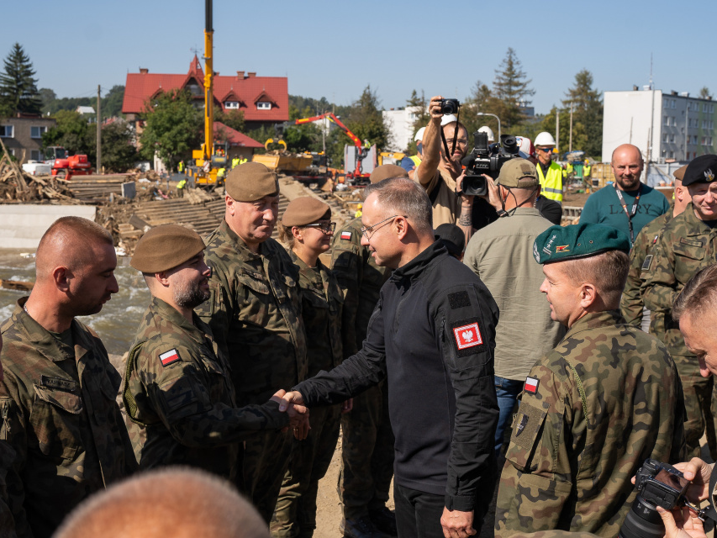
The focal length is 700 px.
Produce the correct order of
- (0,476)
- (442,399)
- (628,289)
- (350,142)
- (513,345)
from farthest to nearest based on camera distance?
(350,142) → (628,289) → (513,345) → (442,399) → (0,476)

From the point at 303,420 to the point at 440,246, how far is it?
1165 mm

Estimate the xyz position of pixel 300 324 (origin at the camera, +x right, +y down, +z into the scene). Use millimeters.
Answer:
(-354, 341, 4261)

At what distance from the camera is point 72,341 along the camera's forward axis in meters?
2.91

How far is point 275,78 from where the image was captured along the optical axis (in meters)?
79.8

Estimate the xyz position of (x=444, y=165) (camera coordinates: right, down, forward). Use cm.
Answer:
(68, -83, 559)

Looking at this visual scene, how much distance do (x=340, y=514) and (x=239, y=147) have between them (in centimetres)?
6255

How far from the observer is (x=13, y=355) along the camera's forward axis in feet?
8.80

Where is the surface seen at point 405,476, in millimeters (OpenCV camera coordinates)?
(211, 929, 3138)

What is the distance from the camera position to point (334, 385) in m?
3.62

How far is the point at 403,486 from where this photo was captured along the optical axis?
3166 mm

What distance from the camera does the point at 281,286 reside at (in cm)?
423

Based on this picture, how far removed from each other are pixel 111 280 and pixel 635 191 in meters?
4.72

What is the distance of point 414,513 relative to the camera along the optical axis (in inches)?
125

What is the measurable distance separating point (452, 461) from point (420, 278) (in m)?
0.81

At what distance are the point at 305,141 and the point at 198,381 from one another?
70210 millimetres

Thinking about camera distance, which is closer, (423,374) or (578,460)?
(578,460)

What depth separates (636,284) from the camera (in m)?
5.52

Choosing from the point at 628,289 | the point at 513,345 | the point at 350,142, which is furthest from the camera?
the point at 350,142

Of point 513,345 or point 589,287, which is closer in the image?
point 589,287

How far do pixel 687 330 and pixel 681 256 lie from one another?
3.15 metres

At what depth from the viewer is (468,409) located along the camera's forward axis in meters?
2.89

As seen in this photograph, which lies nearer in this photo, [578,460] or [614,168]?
[578,460]
